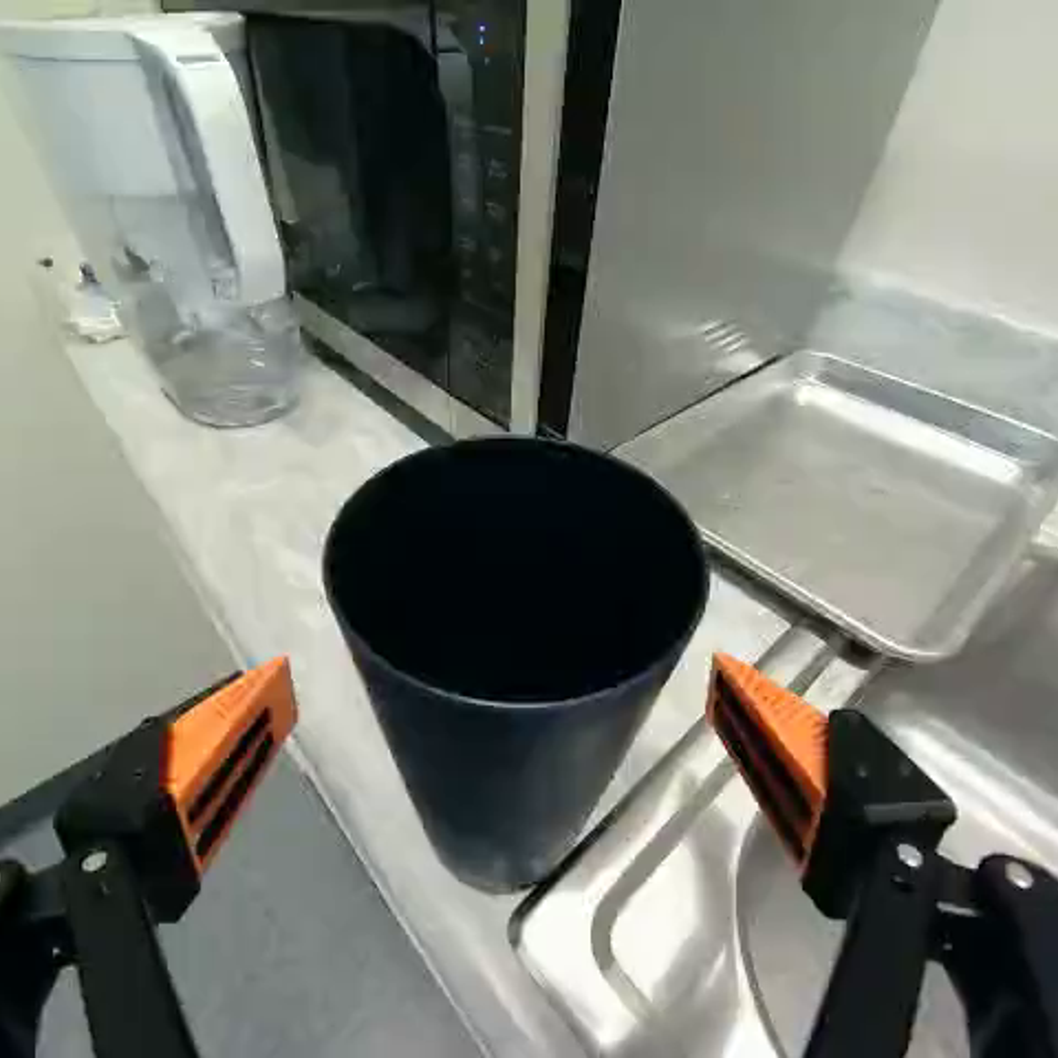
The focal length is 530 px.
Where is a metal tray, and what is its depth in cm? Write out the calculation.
Position in the image: (884, 501)
Edge pixels: (720, 393), (1010, 572)
Size in the image = sqrt((1010 - 720)^2 + (572 - 393)^2) = 341 px
True size: about 24.6 cm
Depth = focal length * true size / size in the image = 530 * 24.6 / 341 = 38.2 cm
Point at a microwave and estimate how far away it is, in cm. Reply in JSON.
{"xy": [560, 214], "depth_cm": 24.4}
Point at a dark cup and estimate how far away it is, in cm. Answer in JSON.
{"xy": [516, 578], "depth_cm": 19.4}
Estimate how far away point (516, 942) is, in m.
0.21
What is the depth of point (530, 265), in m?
0.26
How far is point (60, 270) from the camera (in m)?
0.59
